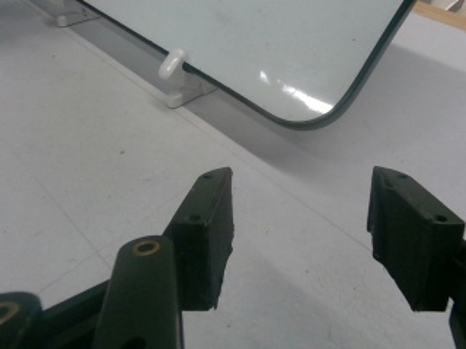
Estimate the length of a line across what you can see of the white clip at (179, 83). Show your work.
Physical size ≈ 3.3 cm
Edge pixels: (163, 63), (193, 99)
Size in the image = √((193 − 163)² + (99 − 63)²) = 47 px
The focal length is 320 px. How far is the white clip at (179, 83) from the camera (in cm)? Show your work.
Depth = focal length × physical size ÷ size in the image = 320 × 3.3 ÷ 47 = 22.5 cm
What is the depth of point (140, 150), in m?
0.20
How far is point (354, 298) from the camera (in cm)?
14.6
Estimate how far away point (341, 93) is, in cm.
16.6
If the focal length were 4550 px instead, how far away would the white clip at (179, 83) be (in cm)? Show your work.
Depth = focal length × physical size ÷ size in the image = 4550 × 3.3 ÷ 47 = 319.5 cm
